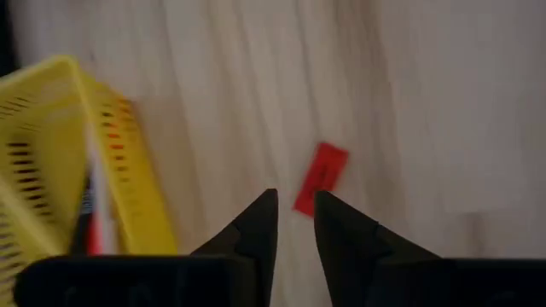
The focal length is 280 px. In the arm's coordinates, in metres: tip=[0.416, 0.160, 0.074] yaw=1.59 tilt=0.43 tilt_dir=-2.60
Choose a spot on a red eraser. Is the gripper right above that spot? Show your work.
Red eraser: at (328, 163)
Going straight down, the gripper lands at: (316, 186)
Error right in the picture ≈ 0.008 m
Error up in the picture ≈ 0.016 m
Picture right, in the arm's axes = (cos(yaw), sin(yaw)) = (cos(1.59), sin(1.59)) = (-0.019, 1.000)
Picture up, in the arm's axes = (-sin(yaw), cos(yaw)) = (-1.000, -0.019)
Move = error right × picture right + error up × picture up = 0.008 × (-0.019, 1.000) + 0.016 × (-1.000, -0.019) = (-0.016, 0.008) m
New position = tip + move = (0.416, 0.160) + (-0.016, 0.008) = (0.400, 0.168) m
Distance to move = √((-0.016)² + 0.008²) = 0.018 m
Lined up (within 0.02 m)? 0.018 < 0.02, so yes
